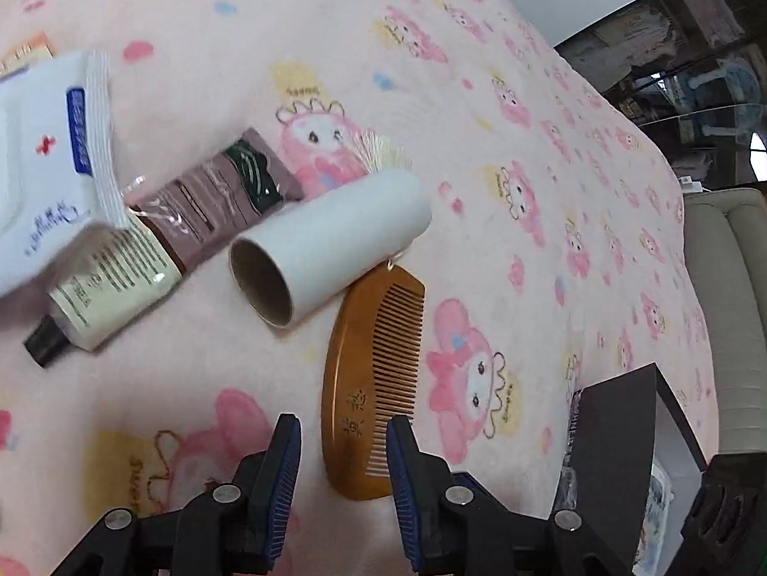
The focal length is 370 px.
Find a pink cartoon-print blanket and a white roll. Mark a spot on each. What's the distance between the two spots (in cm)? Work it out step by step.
Pink cartoon-print blanket: at (549, 257), depth: about 30.9 cm
White roll: at (308, 252), depth: about 13.2 cm
Gap across the image: about 22.0 cm
Depth gap = 30.9 - 13.2 = 17.7 cm
Straight-line distance = sqrt(gap across the image^2 + depth gap^2) = sqrt(22.0^2 + 17.7^2) = 28.2 cm
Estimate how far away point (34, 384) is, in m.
0.098
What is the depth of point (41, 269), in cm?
8.6
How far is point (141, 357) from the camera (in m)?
0.124
